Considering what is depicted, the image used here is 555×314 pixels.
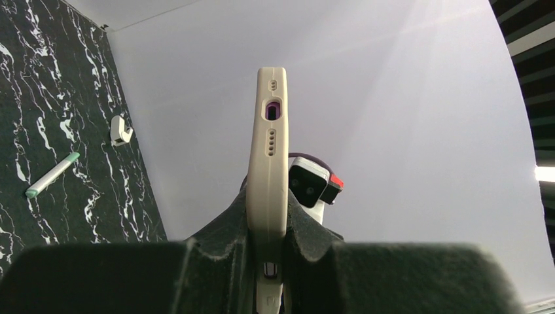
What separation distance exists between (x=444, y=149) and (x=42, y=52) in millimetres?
875

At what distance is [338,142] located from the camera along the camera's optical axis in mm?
731

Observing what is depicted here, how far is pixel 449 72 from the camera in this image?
703mm

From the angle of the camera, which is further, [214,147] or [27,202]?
[214,147]

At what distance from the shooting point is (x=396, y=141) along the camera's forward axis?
0.719 metres

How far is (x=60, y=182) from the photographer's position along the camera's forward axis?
43.2cm

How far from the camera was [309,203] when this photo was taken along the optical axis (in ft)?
0.994

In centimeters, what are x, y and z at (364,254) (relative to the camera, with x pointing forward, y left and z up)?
(3.3, -1.1, -1.1)

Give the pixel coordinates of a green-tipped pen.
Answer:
(52, 175)

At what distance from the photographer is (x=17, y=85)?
410mm

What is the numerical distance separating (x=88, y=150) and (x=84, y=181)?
0.212ft

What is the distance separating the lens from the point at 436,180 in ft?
2.352

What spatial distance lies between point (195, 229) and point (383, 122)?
567 mm

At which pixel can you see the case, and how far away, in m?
(269, 131), 0.102 m

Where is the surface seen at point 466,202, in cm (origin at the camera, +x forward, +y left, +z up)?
(71.5, -49.6, -10.9)

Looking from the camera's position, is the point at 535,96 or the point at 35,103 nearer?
the point at 35,103

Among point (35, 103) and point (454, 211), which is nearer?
point (35, 103)

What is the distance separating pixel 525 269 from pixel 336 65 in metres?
0.710

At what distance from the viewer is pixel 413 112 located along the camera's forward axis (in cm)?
71.3
